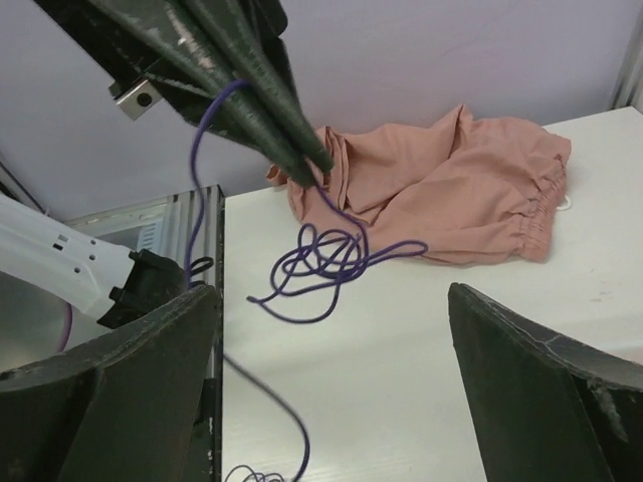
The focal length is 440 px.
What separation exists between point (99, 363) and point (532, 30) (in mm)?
743

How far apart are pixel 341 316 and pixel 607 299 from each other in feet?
1.017

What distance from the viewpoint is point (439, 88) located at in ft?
2.248

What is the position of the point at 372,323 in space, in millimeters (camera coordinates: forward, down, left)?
(523, 100, -62)

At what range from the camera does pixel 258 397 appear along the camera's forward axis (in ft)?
1.600

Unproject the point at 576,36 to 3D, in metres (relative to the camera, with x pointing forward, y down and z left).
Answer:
(0.651, -0.315, -0.392)

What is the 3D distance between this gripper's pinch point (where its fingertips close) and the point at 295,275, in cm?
44.6

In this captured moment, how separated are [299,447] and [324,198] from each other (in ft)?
1.138

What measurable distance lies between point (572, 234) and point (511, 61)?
0.296 metres

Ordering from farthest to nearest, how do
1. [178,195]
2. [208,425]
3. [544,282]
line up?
[178,195] → [544,282] → [208,425]

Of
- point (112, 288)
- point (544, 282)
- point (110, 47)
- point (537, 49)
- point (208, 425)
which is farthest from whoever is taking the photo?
point (537, 49)

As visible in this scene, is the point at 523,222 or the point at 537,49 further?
the point at 537,49

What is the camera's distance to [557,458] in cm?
7.5

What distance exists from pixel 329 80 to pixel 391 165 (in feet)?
0.517

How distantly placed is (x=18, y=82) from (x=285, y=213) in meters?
0.402

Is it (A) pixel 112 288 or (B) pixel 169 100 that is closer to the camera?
(B) pixel 169 100

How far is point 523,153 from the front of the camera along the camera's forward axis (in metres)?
0.566

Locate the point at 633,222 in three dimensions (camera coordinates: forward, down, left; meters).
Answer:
(0.551, -0.024, -0.408)

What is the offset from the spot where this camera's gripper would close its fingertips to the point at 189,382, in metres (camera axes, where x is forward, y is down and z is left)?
(-0.028, 0.022, 0.040)

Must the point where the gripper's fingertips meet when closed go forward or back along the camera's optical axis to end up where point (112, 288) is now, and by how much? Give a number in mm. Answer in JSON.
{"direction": "forward", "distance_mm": 266}

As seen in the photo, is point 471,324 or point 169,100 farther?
point 169,100

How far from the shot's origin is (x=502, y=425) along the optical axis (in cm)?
10.0

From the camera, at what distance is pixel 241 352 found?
0.530 m

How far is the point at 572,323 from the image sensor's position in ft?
1.558

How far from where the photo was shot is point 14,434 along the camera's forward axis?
57 millimetres

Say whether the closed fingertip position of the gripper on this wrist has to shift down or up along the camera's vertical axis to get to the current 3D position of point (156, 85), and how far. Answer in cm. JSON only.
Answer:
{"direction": "up", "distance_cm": 7.6}

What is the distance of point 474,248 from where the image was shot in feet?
1.754
